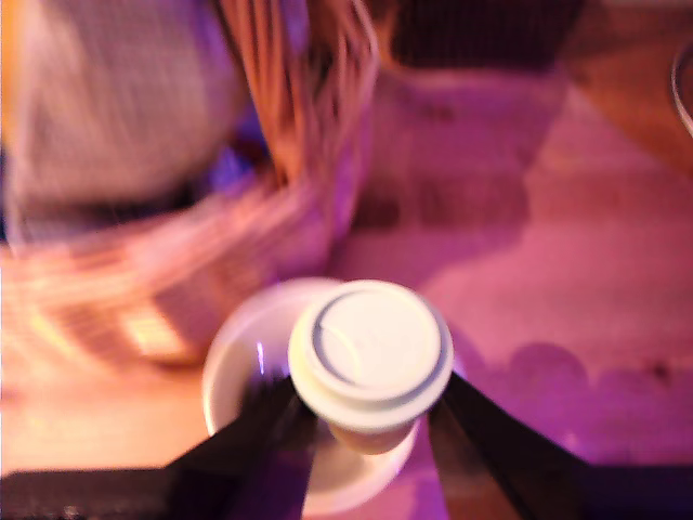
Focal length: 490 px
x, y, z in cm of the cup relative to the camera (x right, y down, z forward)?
[0.5, 1.7, 9.4]
